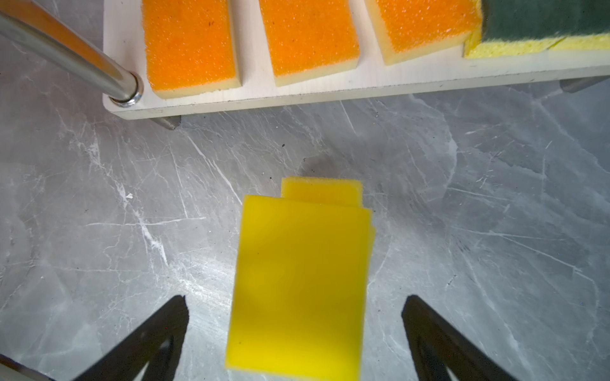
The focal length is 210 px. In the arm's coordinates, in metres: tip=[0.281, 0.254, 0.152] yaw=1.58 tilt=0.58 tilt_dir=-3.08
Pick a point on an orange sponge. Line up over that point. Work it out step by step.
Orange sponge: at (312, 38)
Where the gripper would land: (301, 292)
Gap right in the picture ≈ 0.007 m
Gap up in the picture ≈ 0.165 m
Picture right, in the arm's axes = (cos(yaw), sin(yaw)) = (cos(1.58), sin(1.58)) = (-0.009, 1.000)
Picture up, in the arm's axes = (-sin(yaw), cos(yaw)) = (-1.000, -0.009)
Move = gap right × picture right + gap up × picture up = 0.007 × (-0.009, 1.000) + 0.165 × (-1.000, -0.009) = (-0.165, 0.006) m
Target = tip + move = (0.281, 0.254) + (-0.165, 0.006) = (0.116, 0.260) m
Distance to move = √((-0.165)² + 0.006²) = 0.165 m
Lined up before moving (within 0.02 m)? 0.165 ≥ 0.02, so no
